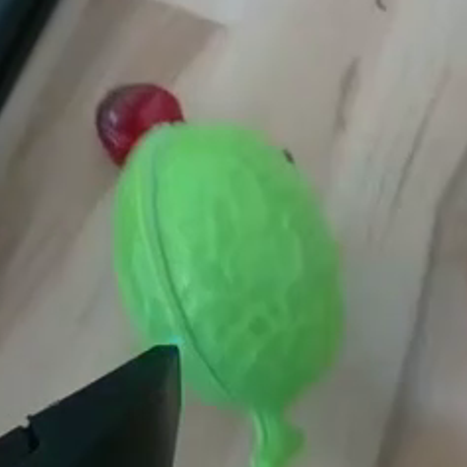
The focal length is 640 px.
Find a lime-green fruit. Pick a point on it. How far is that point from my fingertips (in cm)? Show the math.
Where the fingertips would meet: pixel (344, 375), depth: about 11.0 cm
Lime-green fruit: pixel (227, 276), depth: about 13.7 cm
Forward = object depth - fingertip depth = 13.7 - 11.0 = 2.7 cm
Right of the fingertips: about -2.2 cm
Down from the fingertips: about -1.6 cm
Straight-line distance = sqrt(forward^2 + right^2 + down^2) = sqrt(2.7^2 + (-2.2)^2 + (-1.6)^2) = 3.8 cm
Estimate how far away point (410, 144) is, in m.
0.190
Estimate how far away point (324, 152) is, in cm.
19.1
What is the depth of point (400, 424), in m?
0.173
